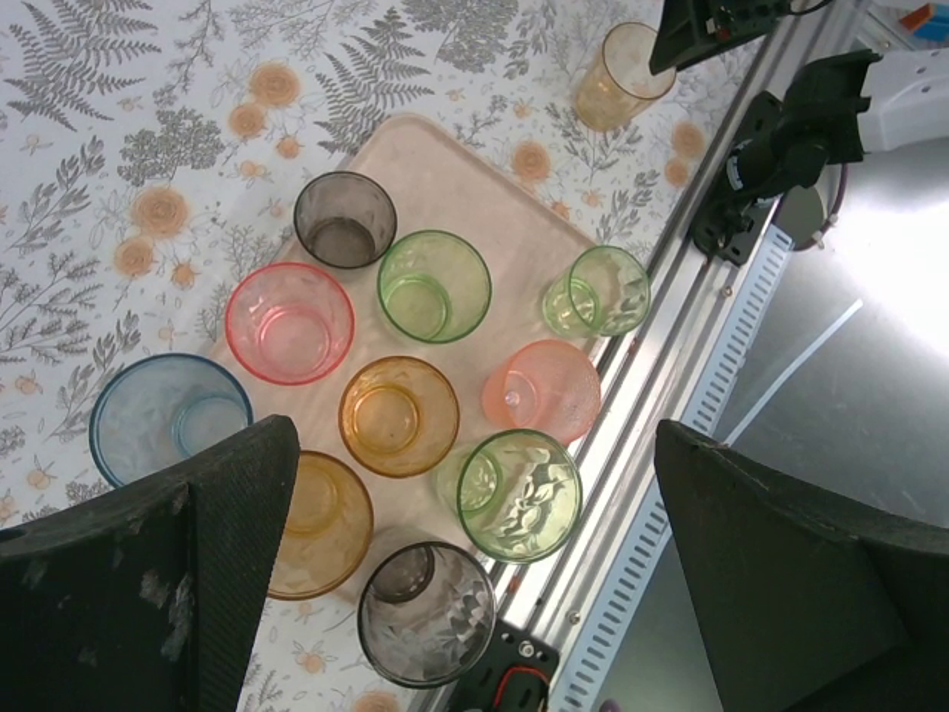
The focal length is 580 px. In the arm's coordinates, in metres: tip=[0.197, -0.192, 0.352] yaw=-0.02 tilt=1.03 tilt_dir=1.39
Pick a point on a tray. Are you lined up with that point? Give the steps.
Tray: at (445, 163)
Going straight down, the gripper lands at: (376, 437)
Gap right in the image ≈ 0.058 m
Gap up in the image ≈ 0.244 m
Image right, in the arm's axes = (cos(yaw), sin(yaw)) = (cos(-0.02), sin(-0.02)) = (1.000, -0.020)
Image up, in the arm's axes = (-sin(yaw), cos(yaw)) = (0.020, 1.000)
Move = gap right × image right + gap up × image up = 0.058 × (1.000, -0.020) + 0.244 × (0.020, 1.000) = (0.063, 0.243) m
New position = tip + move = (0.197, -0.192) + (0.063, 0.243) = (0.260, 0.051) m
Length of the move = √(0.063² + 0.243²) = 0.251 m
Lined up (within 0.02 m)? 0.251 ≥ 0.02, so no
